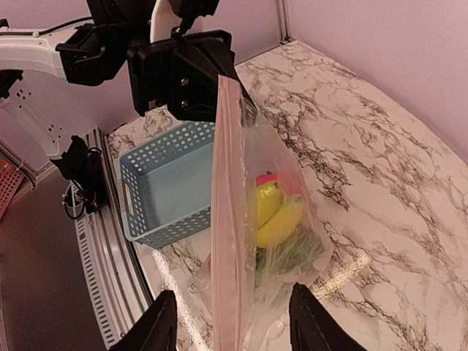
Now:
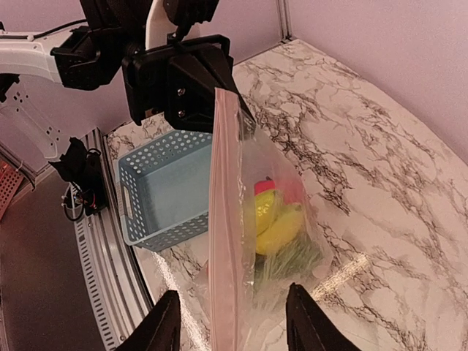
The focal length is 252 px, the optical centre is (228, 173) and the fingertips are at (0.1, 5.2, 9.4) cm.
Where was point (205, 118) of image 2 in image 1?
[207, 108]
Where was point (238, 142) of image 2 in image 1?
[240, 127]
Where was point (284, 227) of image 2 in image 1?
[285, 218]
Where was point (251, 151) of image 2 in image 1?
[253, 140]
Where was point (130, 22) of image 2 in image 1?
[135, 17]
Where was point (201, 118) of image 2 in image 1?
[203, 109]
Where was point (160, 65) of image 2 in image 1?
[164, 56]
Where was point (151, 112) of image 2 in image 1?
[155, 103]
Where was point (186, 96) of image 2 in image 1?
[189, 87]
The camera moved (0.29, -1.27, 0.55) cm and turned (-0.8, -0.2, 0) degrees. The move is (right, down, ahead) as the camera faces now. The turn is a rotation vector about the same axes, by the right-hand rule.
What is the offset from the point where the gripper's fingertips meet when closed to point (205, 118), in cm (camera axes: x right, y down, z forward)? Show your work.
Match in image 1: (207, 108)
Lens distortion: too large to triangulate
Depth ≈ 20.1 cm
Right of the camera = (x - centre x) · depth / focal length = (205 - 228) · 20.1 / 252 = -1.8 cm
Down from the camera = (y - centre y) · depth / focal length = (118 - 173) · 20.1 / 252 = -4.4 cm
Offset = (right, down, depth) - fingertips = (-1.8, -4.4, 20.1) - (0.1, 5.2, 9.4) = (-1.9, -9.6, 10.7) cm
Would the fingertips close on that exact spot? no
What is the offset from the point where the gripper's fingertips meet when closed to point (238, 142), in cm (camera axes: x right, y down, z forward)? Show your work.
Match in image 1: (240, 127)
Lens distortion: small
Corrected for the turn = (240, 127) rotated by (0.8, 0.2, 0) degrees = (241, 123)
Disparity in y = 123 - 142 = -19 px
Pixels from centre = 123 - 173 = -50 px
Depth = (focal length · move down - pixels from centre · move ahead) / disparity = (252 · (-1.27) - (-50) · 0.55) / (-19) = (-320.04 - (-27.5)) / (-19) = -292.54 / (-19) = 15.4 cm
Right of the camera = (x - centre x) · depth / focal length = (238 - 228) · 15.4 / 252 = 0.6 cm
Down from the camera = (y - centre y) · depth / focal length = (142 - 173) · 15.4 / 252 = -1.9 cm
Offset = (right, down, depth) - fingertips = (0.6, -1.9, 15.4) - (0.1, 5.2, 9.4) = (0.5, -7.1, 6.0) cm
Would the fingertips close on that exact spot? no
